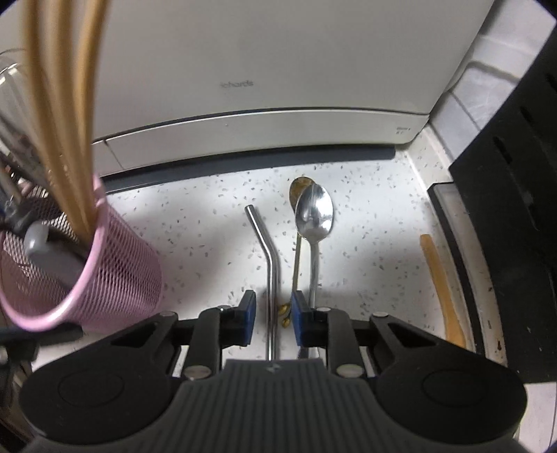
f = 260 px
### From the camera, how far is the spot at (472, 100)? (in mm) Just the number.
150

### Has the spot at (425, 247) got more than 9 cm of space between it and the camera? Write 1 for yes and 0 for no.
1

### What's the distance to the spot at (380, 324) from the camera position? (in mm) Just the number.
85

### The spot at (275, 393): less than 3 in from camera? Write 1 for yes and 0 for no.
1

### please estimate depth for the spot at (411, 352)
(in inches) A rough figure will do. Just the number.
2

